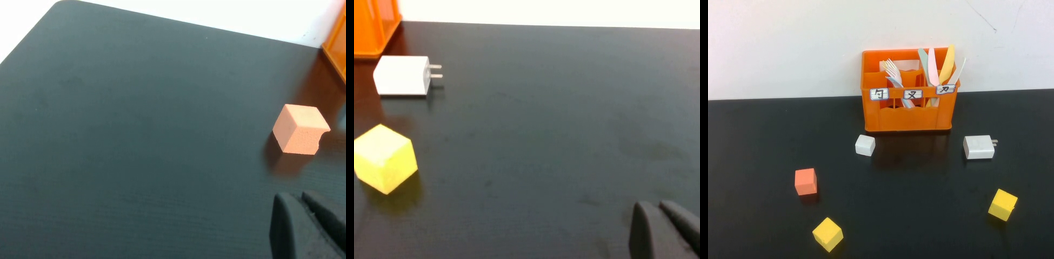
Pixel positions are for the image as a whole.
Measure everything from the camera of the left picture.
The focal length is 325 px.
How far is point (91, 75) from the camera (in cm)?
39.4
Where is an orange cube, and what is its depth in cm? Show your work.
Location: (300, 130)
Edge pixels: (273, 127), (325, 132)
Span in pixels = √((325 - 273)² + (132 - 127)²) = 52 px
Real span ≈ 5.2 cm
Depth = focal length · real span / span in pixels = 325 · 5.2 / 52 = 32.5 cm
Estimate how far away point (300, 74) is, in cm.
48.6
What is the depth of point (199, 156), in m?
0.314
